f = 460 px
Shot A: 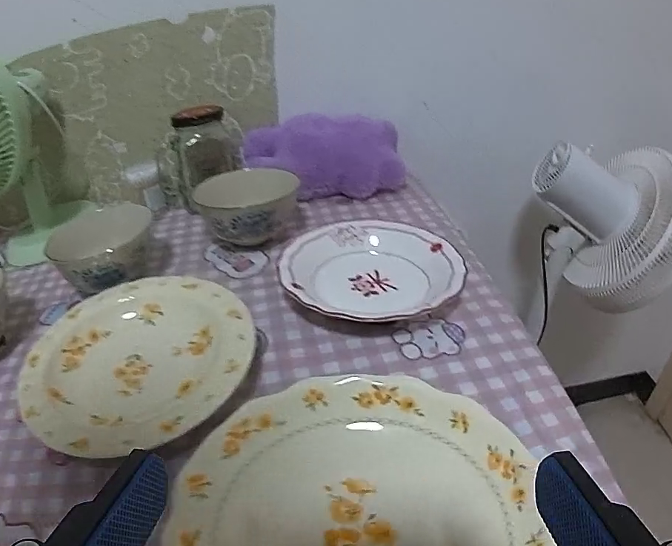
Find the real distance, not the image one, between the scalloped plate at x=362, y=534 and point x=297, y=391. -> 101 millimetres.
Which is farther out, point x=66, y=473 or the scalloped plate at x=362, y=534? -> Point x=66, y=473.
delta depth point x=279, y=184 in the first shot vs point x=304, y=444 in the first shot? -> 265 millimetres.
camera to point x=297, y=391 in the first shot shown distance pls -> 289 millimetres.
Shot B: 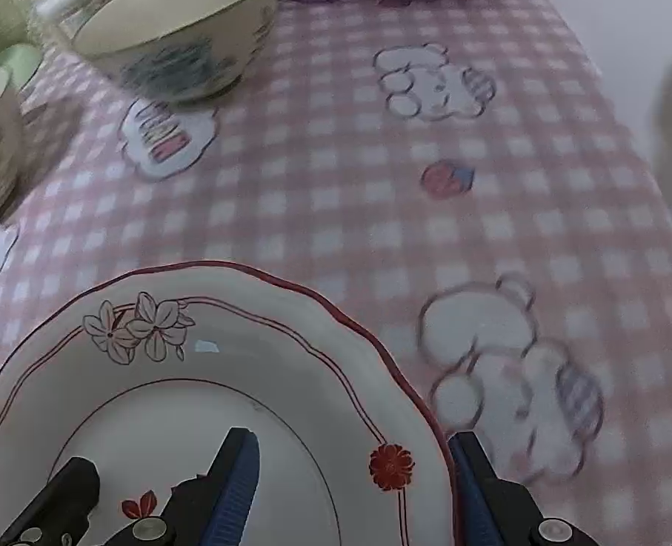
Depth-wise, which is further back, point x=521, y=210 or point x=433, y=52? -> Point x=433, y=52.
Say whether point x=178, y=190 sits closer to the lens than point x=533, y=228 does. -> No.
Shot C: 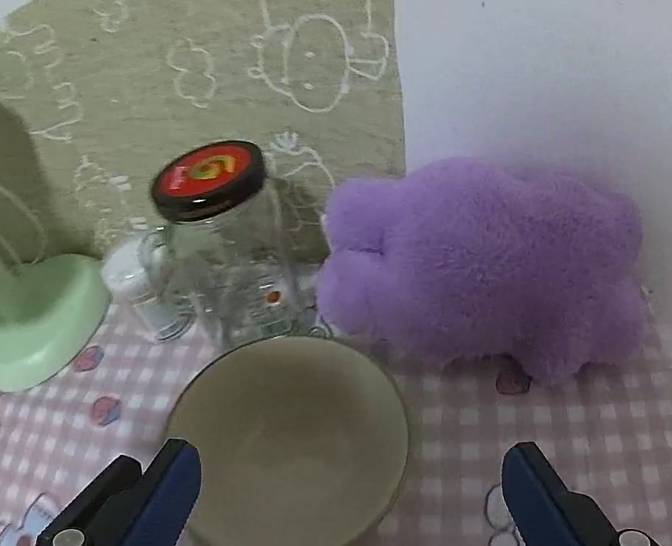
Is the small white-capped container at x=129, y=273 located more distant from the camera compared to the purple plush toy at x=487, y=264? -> Yes.
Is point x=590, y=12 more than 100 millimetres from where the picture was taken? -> Yes.
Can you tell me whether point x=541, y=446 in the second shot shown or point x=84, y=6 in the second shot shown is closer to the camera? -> Point x=541, y=446 in the second shot shown.
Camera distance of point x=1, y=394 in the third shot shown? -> 336 millimetres.
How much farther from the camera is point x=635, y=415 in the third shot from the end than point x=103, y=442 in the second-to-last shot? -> 999 millimetres.
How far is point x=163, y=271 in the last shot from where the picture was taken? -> 307 millimetres.
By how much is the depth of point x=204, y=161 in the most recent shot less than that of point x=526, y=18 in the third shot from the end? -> 345 millimetres.
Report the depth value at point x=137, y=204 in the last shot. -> 397 millimetres.
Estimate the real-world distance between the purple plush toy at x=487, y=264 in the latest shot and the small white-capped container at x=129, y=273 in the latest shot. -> 244 millimetres.
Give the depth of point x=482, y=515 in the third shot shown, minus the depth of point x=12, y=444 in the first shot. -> -60 millimetres.
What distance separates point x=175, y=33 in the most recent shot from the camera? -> 276 millimetres.
